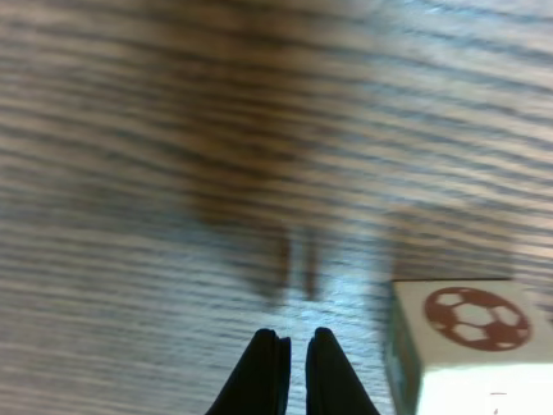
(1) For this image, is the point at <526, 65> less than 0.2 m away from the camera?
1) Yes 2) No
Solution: 1) Yes
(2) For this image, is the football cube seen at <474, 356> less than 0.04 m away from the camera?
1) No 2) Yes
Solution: 1) No
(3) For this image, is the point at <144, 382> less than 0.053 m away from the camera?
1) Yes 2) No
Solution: 2) No
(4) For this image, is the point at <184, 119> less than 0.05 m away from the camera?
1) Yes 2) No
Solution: 2) No
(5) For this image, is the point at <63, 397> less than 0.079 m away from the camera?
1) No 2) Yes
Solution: 1) No
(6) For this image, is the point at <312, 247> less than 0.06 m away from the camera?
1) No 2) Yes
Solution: 1) No
